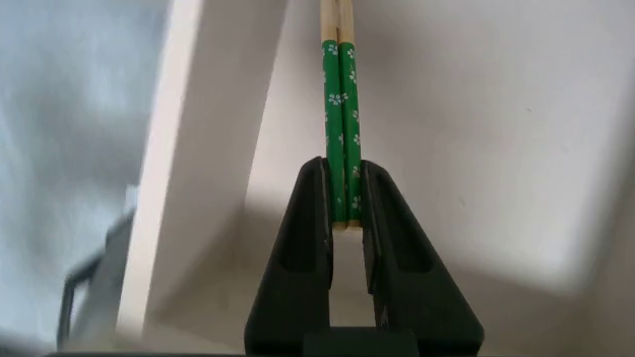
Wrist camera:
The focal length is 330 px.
I'd like the distance from the camera to point 461,60. (in centimeters) 27.8
How far does the camera sit from point 418,48? (in centimeters) 28.4
Could you figure out which of point 558,189 and point 92,50 is farther away? point 92,50
Can you tell how far point 523,204 is from the camera? (in centimeters) 28.7
How far from the camera would you say point 411,167 is? (in centimeters) 30.1
What's the depth of point 463,73 in this frame? (in centimeters) 27.9
